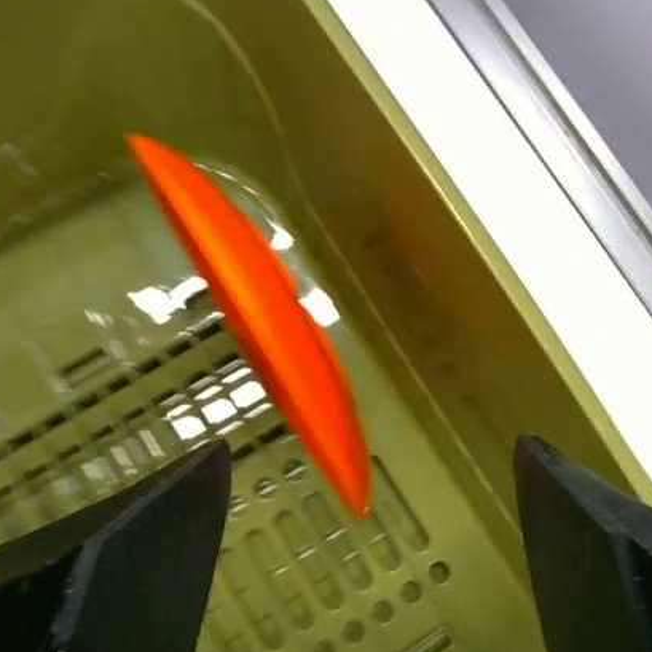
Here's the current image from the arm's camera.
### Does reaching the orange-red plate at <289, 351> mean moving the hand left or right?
Left.

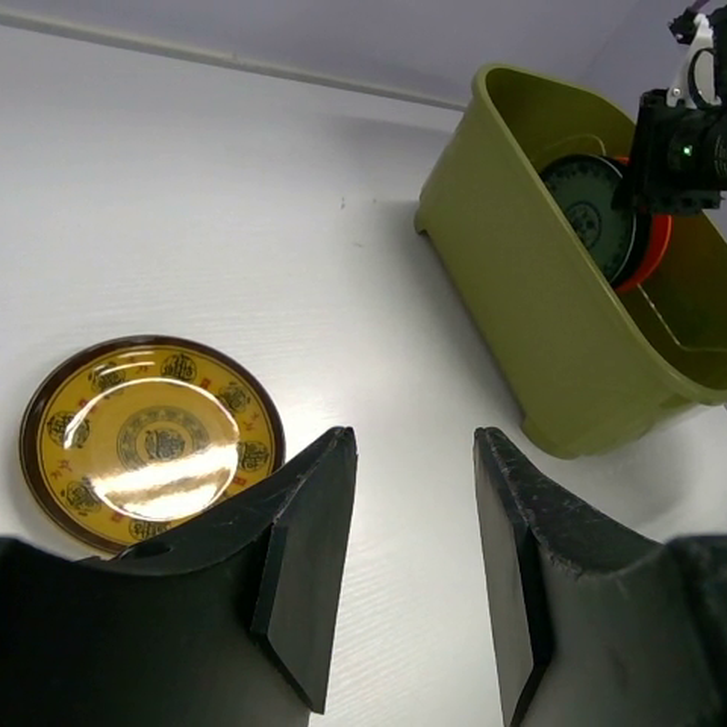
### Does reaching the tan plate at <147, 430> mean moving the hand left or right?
Left.

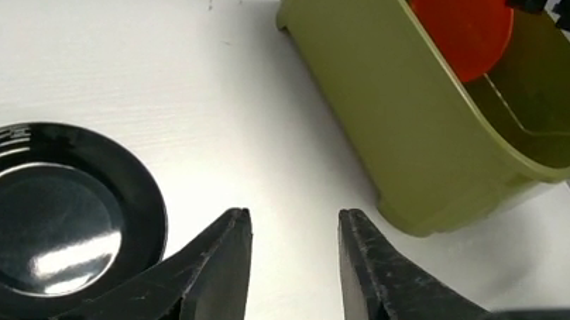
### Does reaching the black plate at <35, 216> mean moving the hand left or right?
Left.

